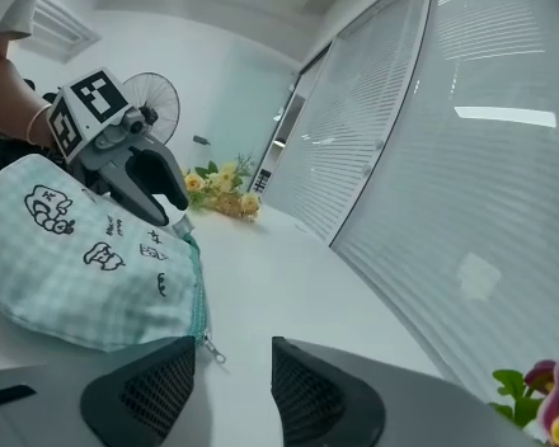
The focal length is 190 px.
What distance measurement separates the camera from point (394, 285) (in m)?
0.430

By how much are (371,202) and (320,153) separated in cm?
52.6

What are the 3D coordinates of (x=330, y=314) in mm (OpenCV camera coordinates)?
(73, 119, 246)

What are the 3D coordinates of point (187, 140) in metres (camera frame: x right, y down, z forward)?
(-1.094, -1.071, 2.131)

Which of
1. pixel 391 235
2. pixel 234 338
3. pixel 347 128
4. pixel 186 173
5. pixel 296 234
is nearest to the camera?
pixel 234 338

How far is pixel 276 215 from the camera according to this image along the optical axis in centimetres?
73.7

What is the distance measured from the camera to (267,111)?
90.90 inches

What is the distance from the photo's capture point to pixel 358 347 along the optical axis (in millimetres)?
205

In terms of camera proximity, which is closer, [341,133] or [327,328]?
[327,328]

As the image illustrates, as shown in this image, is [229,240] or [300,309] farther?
[229,240]

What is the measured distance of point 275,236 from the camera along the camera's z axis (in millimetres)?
454

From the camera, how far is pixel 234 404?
83 mm

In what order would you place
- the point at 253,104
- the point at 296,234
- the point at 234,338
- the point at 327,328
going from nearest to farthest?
the point at 234,338 → the point at 327,328 → the point at 296,234 → the point at 253,104

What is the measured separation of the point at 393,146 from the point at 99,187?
74.6 cm

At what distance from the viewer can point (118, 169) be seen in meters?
0.166

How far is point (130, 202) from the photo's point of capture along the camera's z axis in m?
0.175

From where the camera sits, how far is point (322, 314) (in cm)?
23.5

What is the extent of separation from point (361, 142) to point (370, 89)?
1.022 feet

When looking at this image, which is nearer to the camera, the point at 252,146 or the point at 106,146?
the point at 106,146

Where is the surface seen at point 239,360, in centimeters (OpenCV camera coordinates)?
(-2.4, 9.6, 11.4)

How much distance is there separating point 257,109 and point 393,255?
240.3 centimetres

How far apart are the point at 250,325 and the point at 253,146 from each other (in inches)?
98.92

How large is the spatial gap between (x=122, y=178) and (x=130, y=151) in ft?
0.133
